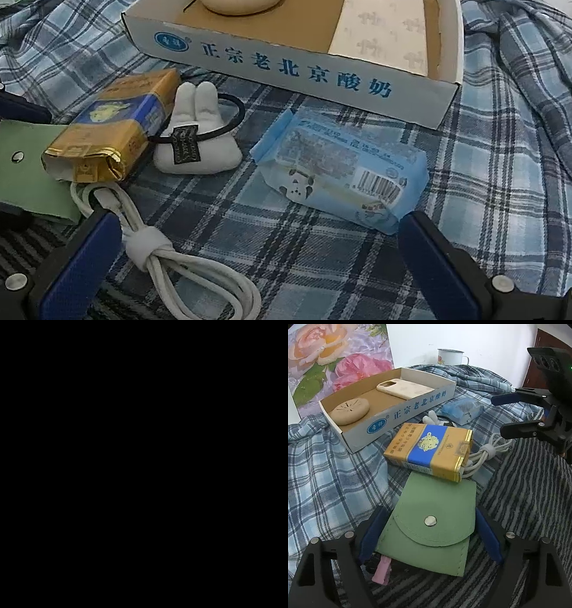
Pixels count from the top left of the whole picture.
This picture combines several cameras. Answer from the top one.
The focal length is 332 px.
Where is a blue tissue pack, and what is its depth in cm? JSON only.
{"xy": [344, 172], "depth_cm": 14.2}
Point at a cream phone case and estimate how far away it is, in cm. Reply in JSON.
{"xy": [382, 22], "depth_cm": 24.2}
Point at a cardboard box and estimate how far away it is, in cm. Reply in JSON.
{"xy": [301, 76], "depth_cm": 20.0}
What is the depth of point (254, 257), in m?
0.14
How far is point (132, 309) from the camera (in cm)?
11.8
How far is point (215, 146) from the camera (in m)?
0.17
